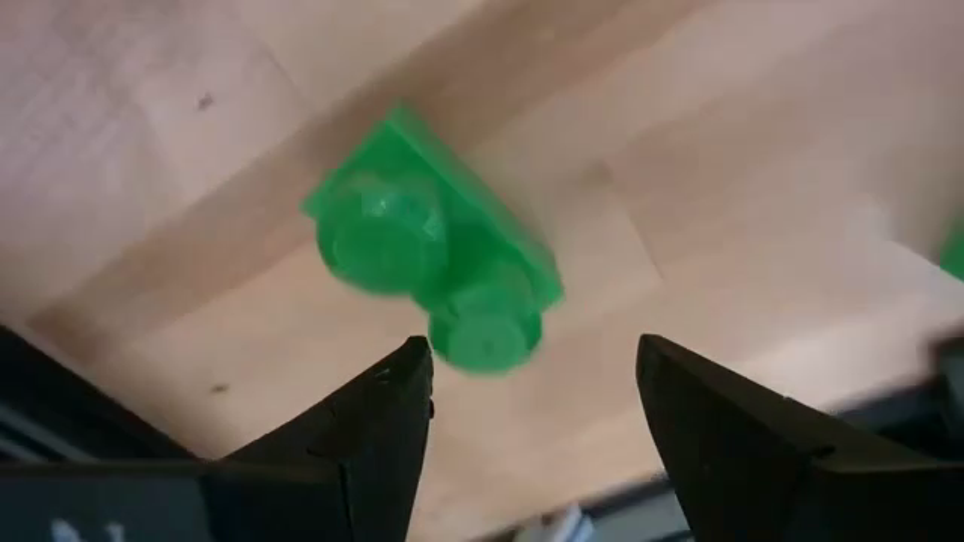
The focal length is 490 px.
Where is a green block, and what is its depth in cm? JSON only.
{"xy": [424, 240], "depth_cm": 10.6}
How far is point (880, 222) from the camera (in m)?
0.15
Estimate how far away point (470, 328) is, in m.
0.12
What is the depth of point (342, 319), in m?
0.17
